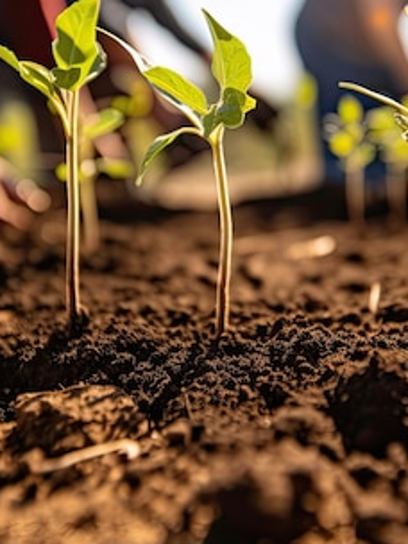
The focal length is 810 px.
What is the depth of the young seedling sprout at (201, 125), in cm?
36.2
